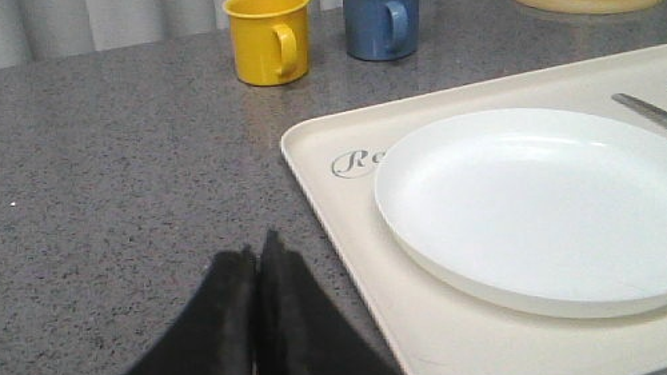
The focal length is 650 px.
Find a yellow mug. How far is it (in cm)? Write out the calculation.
Location: (255, 11)
Edges: (231, 36), (307, 36)
Size in pixels = 307 - 231 = 76 px
True size ≈ 6.9 cm
Distance from the camera = focal length × true size / size in pixels = 650 × 6.9 / 76 = 59.0 cm
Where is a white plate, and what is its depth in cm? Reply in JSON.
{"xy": [543, 211], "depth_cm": 38.3}
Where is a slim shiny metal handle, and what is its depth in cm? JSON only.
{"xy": [658, 115], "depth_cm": 46.9}
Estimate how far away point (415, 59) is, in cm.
61.2
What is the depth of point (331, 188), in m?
0.431
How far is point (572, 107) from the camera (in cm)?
49.3
